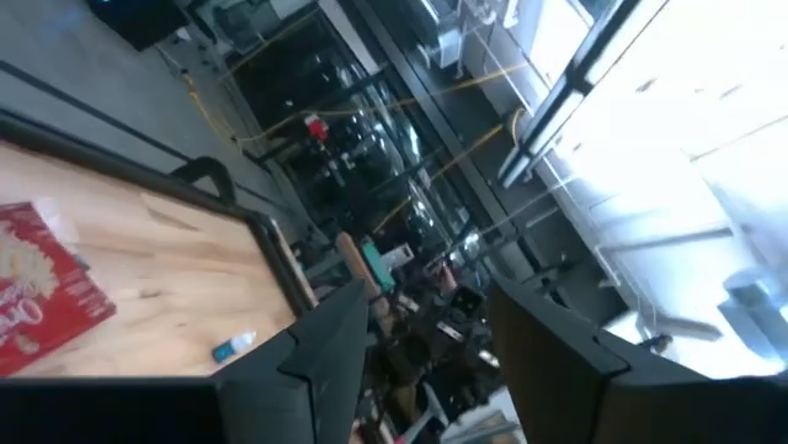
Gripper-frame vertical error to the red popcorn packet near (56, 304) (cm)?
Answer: Down 9.0 centimeters
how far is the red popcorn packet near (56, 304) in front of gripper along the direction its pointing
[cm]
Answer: 14.2 centimeters
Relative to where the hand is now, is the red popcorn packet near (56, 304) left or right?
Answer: Left
